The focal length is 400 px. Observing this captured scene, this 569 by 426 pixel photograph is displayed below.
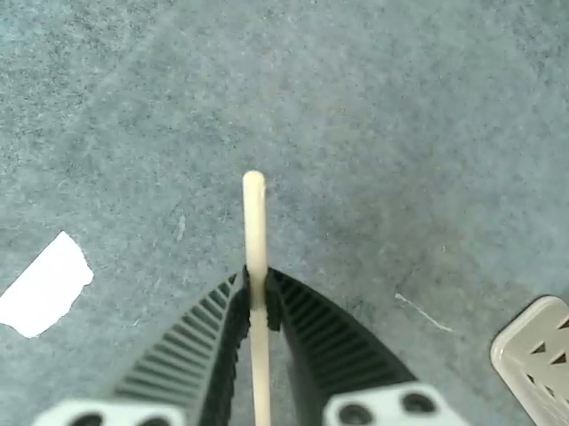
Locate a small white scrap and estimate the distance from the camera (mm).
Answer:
[45,283], 237 mm

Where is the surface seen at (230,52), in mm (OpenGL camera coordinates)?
(-32, 99, -247)

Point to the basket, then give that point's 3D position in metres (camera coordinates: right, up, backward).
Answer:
(538,351), at (0.174, -0.094, -0.274)

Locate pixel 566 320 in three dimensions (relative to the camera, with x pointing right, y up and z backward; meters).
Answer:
(0.198, -0.075, -0.280)

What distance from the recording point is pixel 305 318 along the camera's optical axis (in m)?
0.104

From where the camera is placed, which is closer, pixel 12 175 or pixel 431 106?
pixel 12 175

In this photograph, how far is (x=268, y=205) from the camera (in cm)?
26.0

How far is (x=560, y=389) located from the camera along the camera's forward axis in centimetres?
24.4

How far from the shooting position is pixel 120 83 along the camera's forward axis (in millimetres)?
236

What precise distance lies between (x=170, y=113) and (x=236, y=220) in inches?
3.01

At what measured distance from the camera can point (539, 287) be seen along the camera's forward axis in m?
0.308

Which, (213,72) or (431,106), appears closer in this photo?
(213,72)

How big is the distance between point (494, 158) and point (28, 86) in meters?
0.305

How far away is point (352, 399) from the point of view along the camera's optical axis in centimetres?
7.5

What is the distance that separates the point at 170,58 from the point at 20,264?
0.490 feet

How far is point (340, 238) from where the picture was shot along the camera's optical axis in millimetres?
272

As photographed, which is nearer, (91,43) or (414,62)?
(91,43)

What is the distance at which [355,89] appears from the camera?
266mm

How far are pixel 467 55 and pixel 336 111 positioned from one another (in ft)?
0.338
